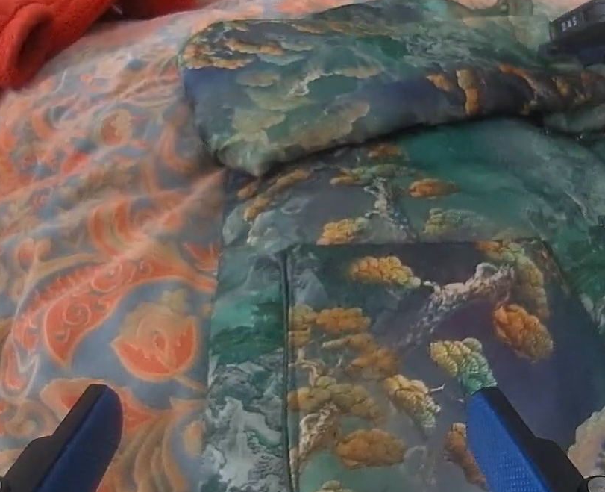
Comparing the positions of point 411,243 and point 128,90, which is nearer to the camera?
point 411,243

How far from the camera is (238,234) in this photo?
236 mm

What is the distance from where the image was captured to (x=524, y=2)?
18.71 inches

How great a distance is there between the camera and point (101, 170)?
296mm

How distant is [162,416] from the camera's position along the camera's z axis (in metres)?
0.184

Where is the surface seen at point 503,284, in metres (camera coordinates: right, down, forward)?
(0.086, 0.016, 0.183)

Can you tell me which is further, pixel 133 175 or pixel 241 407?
pixel 133 175

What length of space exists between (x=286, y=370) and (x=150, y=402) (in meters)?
0.067

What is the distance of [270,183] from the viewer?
263mm

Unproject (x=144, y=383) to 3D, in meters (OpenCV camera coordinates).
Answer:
(-0.071, 0.062, 0.193)

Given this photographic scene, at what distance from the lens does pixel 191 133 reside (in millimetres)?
318

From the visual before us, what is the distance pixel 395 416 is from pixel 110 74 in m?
0.425

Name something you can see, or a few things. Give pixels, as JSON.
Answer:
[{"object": "folded sleeve", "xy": [369, 98]}]

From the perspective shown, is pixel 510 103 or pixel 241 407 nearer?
pixel 241 407

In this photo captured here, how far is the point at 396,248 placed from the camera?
0.205m

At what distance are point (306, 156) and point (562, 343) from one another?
180 mm

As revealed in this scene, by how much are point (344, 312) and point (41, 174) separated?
0.270 metres

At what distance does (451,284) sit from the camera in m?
0.186
